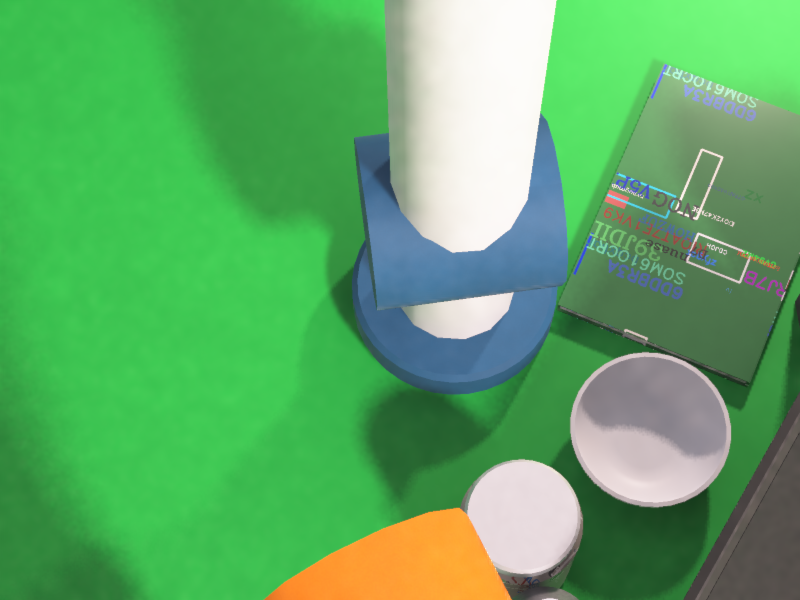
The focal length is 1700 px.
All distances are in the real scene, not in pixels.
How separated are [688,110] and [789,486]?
1.164 ft

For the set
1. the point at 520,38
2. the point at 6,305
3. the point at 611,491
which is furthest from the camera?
the point at 6,305

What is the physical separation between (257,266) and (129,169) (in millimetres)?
122

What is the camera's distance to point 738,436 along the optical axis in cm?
115.7

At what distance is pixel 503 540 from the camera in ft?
3.36

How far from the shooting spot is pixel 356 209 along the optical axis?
1219 millimetres

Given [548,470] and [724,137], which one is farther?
[724,137]

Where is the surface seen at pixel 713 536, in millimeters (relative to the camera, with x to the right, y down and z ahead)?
(209, 158, 1133)

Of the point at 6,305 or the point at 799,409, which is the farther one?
the point at 6,305

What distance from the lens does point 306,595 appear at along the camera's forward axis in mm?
594

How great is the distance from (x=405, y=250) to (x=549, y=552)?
0.20 metres

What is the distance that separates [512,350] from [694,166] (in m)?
0.20

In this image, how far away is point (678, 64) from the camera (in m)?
1.26

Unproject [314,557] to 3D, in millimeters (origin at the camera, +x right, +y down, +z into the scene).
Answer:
(-57, 171, 1130)

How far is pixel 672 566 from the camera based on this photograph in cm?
112.6

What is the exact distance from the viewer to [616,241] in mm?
1197

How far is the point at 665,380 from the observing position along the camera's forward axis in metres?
1.16
